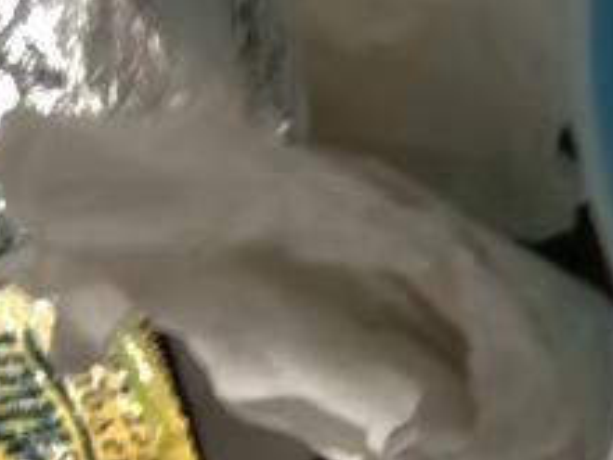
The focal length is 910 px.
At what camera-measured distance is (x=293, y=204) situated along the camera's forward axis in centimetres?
10.1

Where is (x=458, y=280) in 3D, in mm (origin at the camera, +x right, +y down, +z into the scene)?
(17, 6, 102)

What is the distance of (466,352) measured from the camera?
103 millimetres

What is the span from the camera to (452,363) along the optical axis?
103 millimetres

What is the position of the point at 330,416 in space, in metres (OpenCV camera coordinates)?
(0.003, 0.022, 0.106)

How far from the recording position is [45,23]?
4.66 inches

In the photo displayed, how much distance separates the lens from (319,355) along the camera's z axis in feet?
0.336

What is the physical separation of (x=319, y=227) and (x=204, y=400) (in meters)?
0.055

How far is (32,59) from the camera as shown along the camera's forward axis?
12.0 centimetres

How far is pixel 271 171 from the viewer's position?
3.97 inches

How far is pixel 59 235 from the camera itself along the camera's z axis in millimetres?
98

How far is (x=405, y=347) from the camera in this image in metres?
0.103

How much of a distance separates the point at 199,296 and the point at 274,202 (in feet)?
0.043

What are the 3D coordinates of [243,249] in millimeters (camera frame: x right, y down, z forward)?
(-7, 2, 101)
